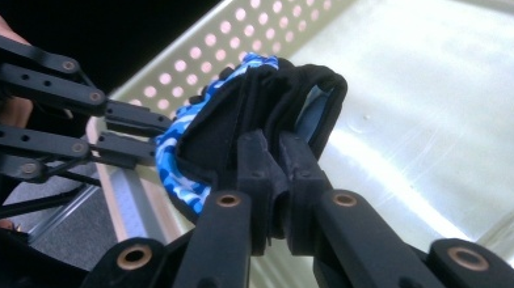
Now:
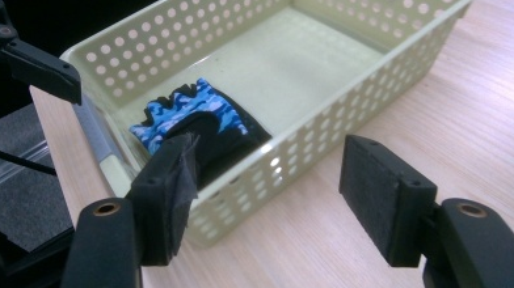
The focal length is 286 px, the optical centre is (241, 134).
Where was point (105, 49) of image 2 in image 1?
[149, 91]
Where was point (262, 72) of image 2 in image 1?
[359, 87]
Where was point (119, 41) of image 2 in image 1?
[165, 78]
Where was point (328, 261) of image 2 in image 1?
out of view
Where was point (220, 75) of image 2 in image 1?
hidden
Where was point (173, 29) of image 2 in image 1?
[230, 47]
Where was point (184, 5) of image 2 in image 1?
[240, 14]
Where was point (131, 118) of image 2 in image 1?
hidden
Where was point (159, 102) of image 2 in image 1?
hidden
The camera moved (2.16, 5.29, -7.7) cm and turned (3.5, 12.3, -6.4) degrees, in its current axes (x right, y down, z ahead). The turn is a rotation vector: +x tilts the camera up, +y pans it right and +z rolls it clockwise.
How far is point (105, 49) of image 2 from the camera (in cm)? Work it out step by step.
Same point in image 1: (149, 91)
Lens distortion: small
Without the rotation = (149, 91) rotated by (-3.5, -12.3, 6.4) degrees = (81, 91)
Disparity in y = 91 − 49 = 42 px
Pixels from centre = 91 − 134 = -43 px
Depth = (focal length × move down − pixels from centre × move ahead) ÷ disparity = (286 × 5.29 − (-43) × (-7.7)) ÷ 42 = (1512.94 − 331.1) ÷ 42 = 1181.84 ÷ 42 = 28.1 cm
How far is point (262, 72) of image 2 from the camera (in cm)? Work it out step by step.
Same point in image 1: (359, 87)
Lens distortion: small
Without the rotation = (359, 87) rotated by (-3.5, -12.3, 6.4) degrees = (295, 116)
Disparity in y = 116 − 72 = 44 px
Pixels from centre = 116 − 134 = -18 px
Depth = (focal length × move down − pixels from centre × move ahead) ÷ disparity = (286 × 5.29 − (-18) × (-7.7)) ÷ 44 = (1512.94 − 138.6) ÷ 44 = 1374.34 ÷ 44 = 31.2 cm
